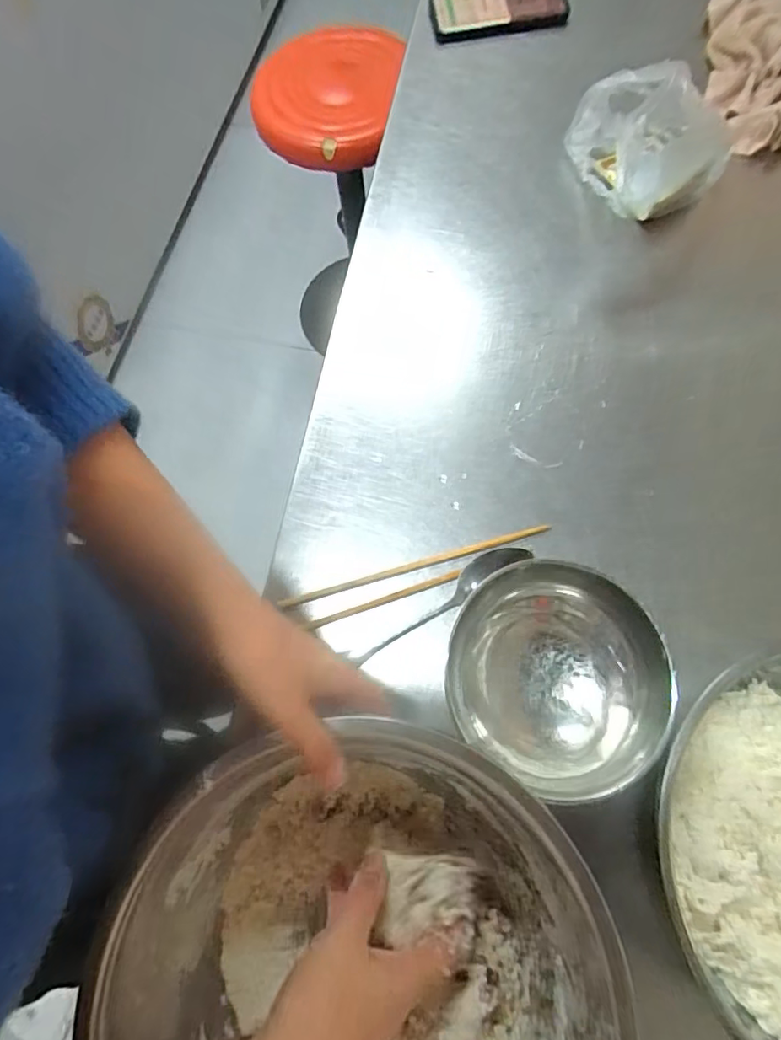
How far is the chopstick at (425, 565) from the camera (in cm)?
46.2
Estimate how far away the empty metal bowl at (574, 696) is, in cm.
40.3
